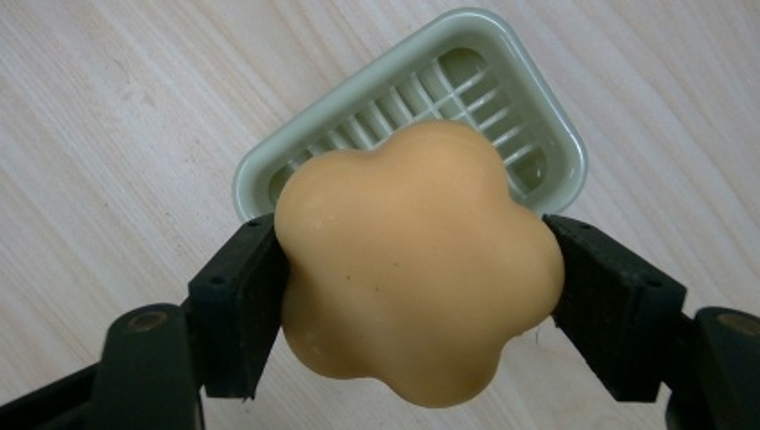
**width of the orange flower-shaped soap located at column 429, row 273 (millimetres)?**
About 55 millimetres

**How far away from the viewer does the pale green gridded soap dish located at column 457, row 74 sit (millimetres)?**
About 158 millimetres

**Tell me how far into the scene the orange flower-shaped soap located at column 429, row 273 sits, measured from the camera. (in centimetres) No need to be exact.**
About 7 centimetres

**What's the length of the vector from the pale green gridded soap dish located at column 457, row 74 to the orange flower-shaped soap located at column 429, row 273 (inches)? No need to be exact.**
About 5 inches

